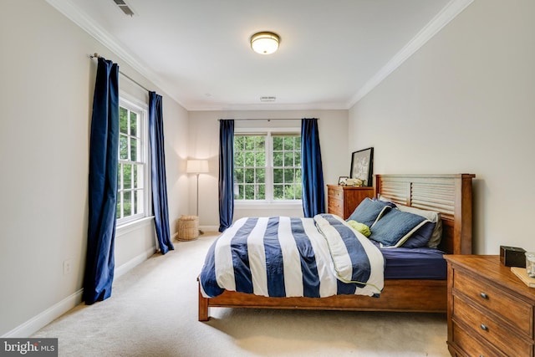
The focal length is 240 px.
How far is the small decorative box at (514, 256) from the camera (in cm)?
137.2
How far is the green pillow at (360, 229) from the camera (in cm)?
249.4
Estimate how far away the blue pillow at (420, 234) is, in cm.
210.4
